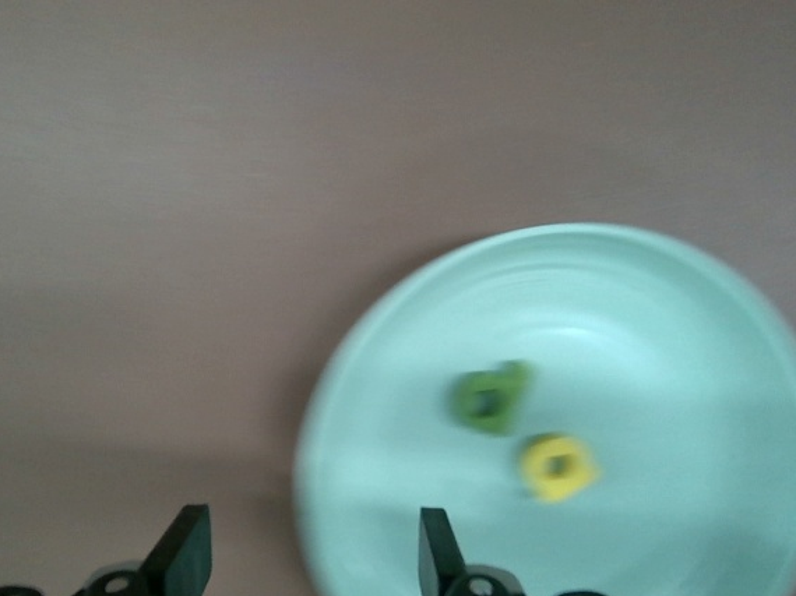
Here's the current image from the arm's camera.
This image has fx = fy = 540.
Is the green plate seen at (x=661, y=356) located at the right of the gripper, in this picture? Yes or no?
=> Yes.
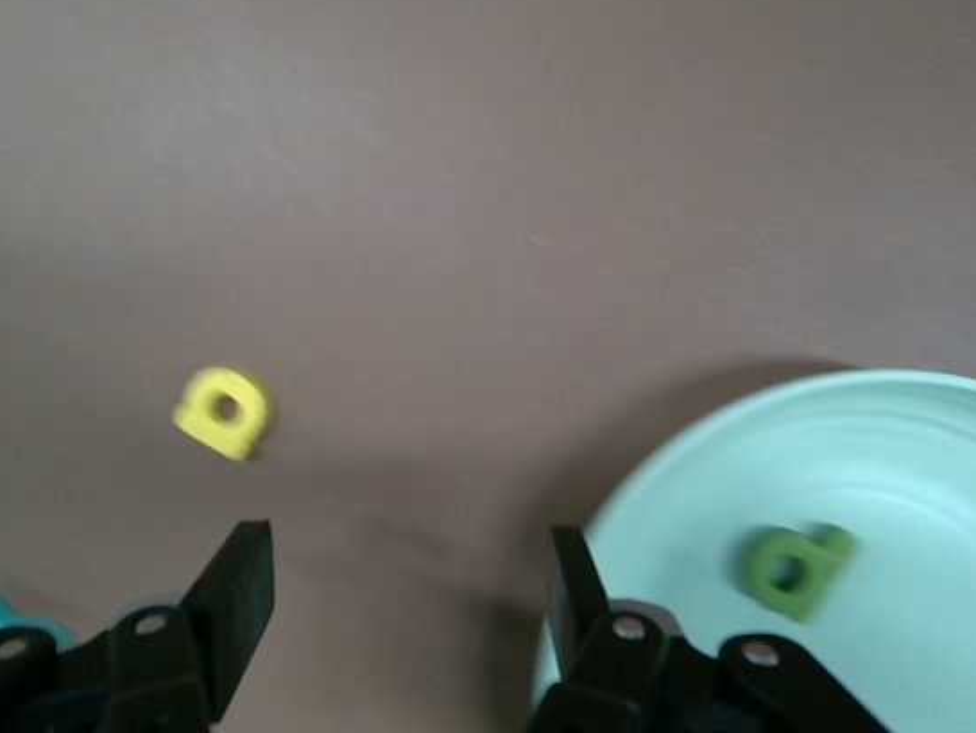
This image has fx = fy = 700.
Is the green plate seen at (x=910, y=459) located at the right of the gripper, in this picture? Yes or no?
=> Yes.
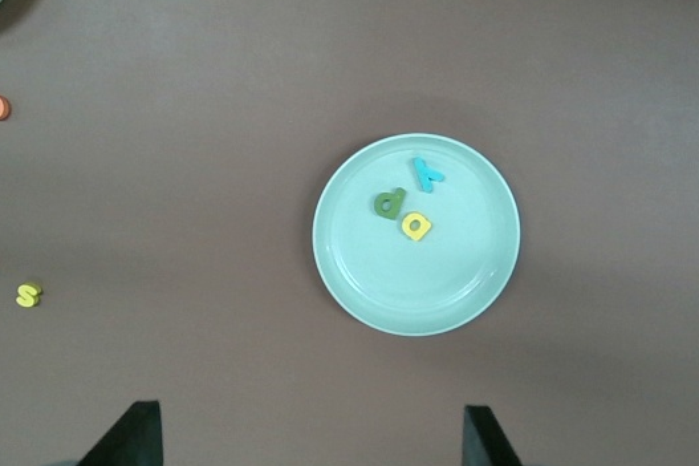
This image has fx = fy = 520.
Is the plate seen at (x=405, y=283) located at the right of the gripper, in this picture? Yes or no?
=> Yes.
